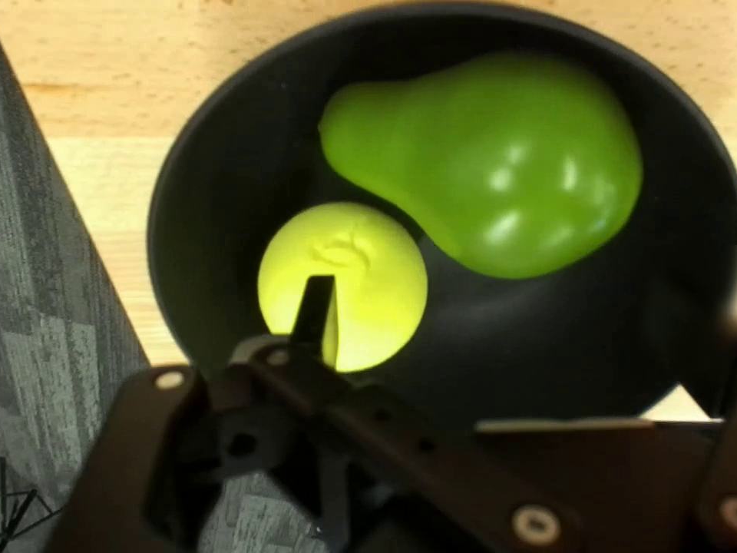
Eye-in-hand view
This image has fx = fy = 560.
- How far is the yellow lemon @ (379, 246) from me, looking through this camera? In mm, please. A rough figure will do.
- Maybe 189 millimetres.
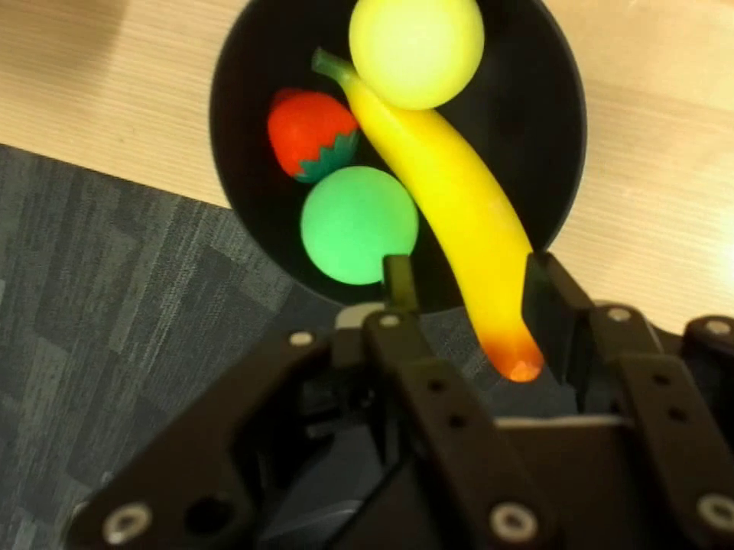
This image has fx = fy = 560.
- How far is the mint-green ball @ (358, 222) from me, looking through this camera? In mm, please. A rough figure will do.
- Maybe 273 millimetres.
